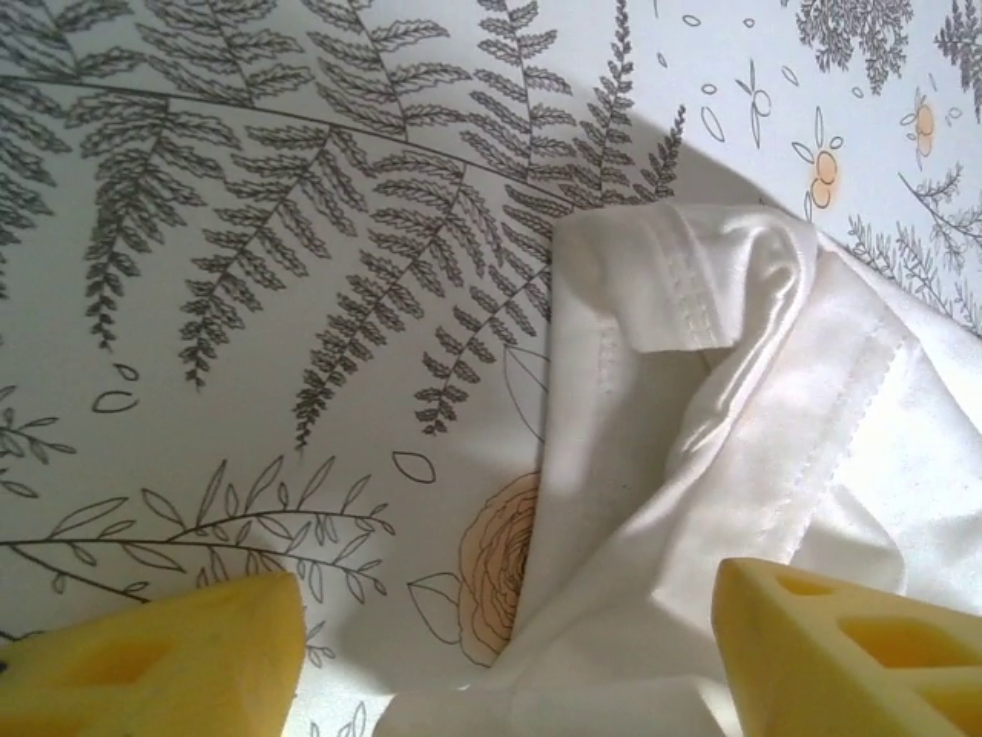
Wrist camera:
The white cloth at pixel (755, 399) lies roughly 0.06 metres from the fingertips.
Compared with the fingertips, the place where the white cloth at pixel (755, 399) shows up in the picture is higher.
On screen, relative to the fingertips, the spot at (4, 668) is lower.
